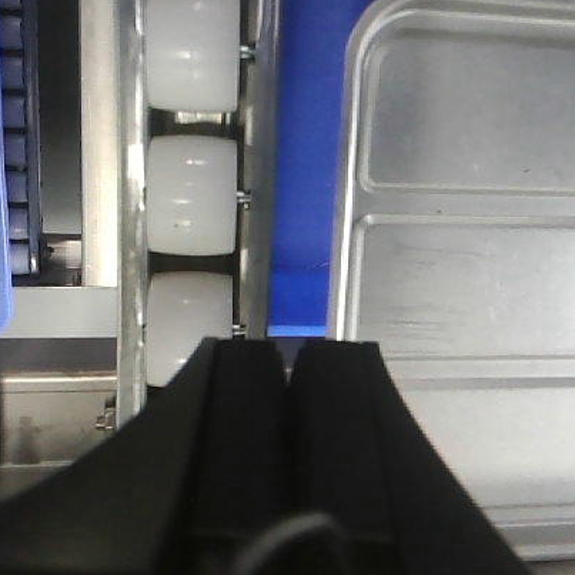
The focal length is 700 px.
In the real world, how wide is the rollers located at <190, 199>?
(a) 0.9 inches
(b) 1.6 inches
a
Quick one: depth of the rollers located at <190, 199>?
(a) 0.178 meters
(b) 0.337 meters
a
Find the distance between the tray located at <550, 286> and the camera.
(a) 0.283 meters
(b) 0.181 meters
b
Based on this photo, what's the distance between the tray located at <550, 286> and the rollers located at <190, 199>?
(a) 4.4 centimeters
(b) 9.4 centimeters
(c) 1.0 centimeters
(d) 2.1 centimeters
b
